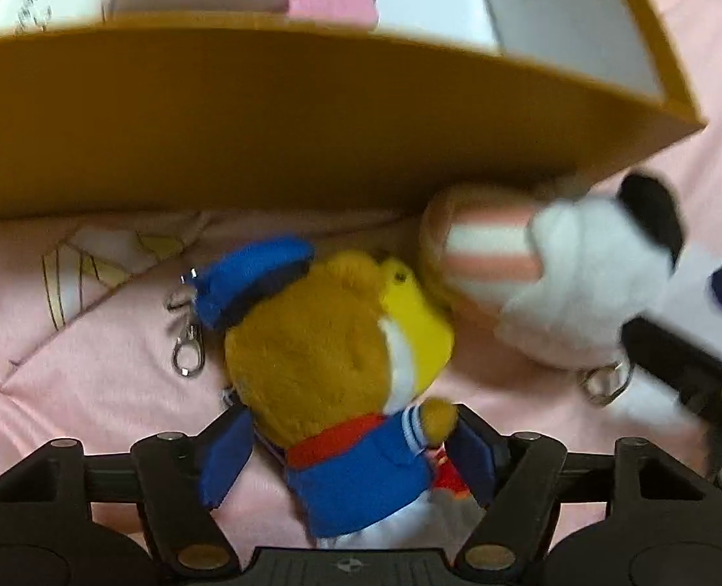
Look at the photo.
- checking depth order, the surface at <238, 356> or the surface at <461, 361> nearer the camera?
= surface at <238, 356>
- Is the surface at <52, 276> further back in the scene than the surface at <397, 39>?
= yes
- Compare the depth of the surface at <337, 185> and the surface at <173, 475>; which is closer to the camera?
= surface at <173, 475>
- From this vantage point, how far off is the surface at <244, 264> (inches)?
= 5.9
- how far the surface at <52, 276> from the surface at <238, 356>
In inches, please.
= 3.4
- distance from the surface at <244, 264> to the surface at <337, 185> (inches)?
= 2.3
